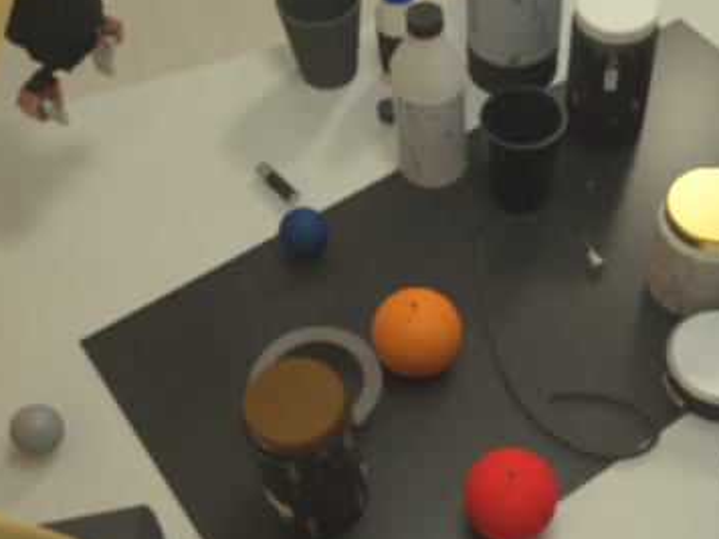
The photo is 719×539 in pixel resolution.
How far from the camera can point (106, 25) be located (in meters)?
0.857

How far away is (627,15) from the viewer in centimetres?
88.4

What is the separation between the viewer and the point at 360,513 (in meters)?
0.776

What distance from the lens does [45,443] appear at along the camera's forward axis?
823 millimetres

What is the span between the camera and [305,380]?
0.693m

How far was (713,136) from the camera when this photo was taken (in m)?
0.981

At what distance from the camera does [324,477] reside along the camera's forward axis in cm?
70.0

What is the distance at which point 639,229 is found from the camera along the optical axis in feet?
3.031

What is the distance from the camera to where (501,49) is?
0.991 m

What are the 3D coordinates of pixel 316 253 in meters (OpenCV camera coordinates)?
(-0.036, -0.013, 0.923)

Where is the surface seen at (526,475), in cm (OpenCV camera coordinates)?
(11.4, 14.0, 72.8)
